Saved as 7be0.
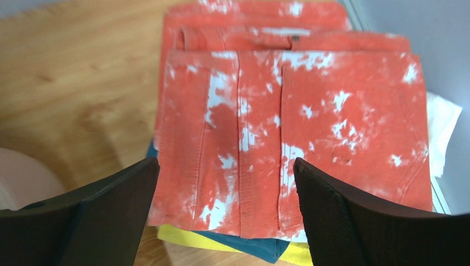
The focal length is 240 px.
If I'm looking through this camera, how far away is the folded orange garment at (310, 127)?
roughly 0.235 metres
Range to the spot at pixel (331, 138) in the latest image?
roughly 0.239 metres
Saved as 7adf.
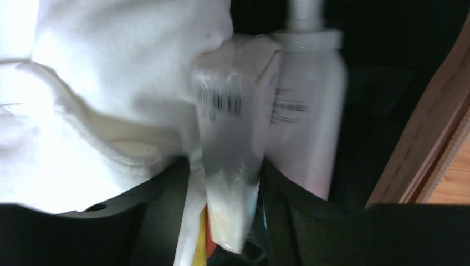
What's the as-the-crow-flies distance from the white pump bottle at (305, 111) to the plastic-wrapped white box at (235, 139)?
roughly 0.037 metres
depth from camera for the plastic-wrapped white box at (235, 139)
roughly 0.109 metres
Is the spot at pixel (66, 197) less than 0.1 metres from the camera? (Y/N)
N
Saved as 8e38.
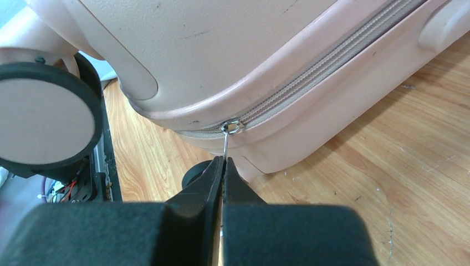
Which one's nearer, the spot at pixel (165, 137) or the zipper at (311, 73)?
the zipper at (311, 73)
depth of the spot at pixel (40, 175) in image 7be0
roughly 0.223 metres
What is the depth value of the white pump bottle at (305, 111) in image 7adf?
roughly 0.115 metres
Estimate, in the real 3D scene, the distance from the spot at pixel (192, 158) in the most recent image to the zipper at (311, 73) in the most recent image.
roughly 0.223 metres
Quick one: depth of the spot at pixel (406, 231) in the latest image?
roughly 0.172 metres
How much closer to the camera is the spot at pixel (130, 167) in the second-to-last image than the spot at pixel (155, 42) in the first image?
0.188 metres
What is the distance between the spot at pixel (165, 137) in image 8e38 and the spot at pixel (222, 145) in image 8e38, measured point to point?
roughly 0.234 metres
